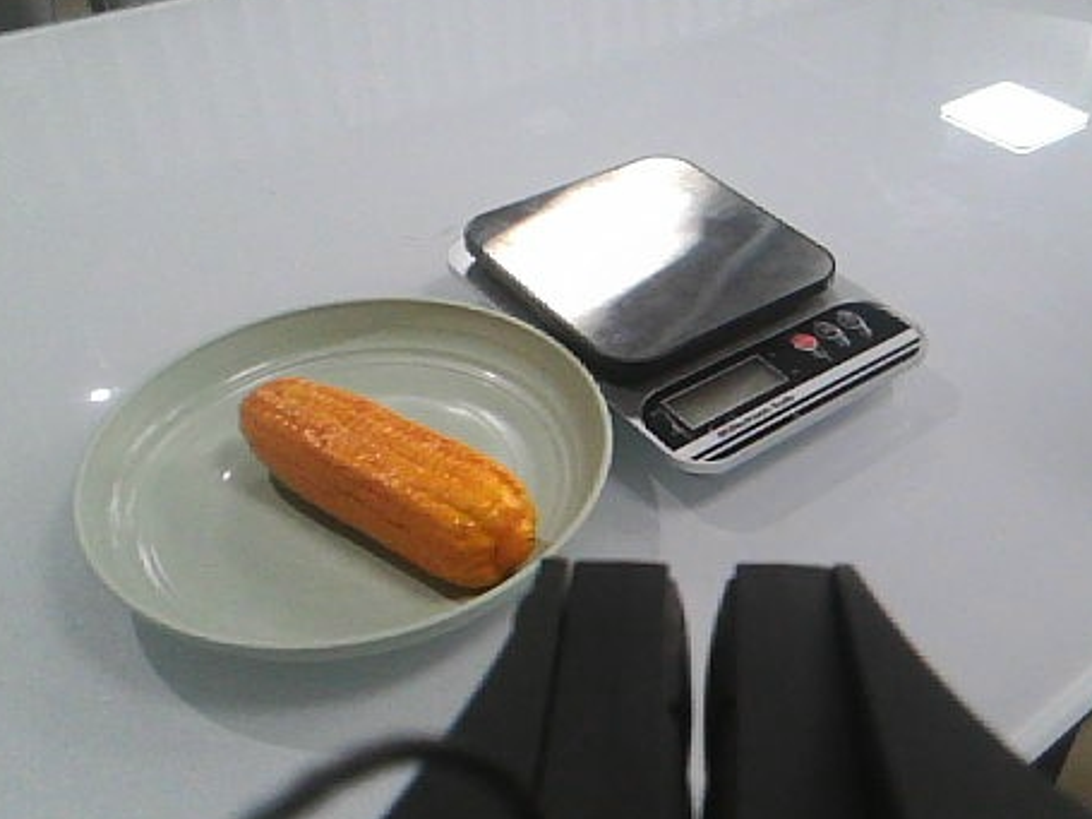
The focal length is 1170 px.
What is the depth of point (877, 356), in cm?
51.9
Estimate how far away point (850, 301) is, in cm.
55.1
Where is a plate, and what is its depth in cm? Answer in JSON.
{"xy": [188, 531], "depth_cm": 44.2}
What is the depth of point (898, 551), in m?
0.463
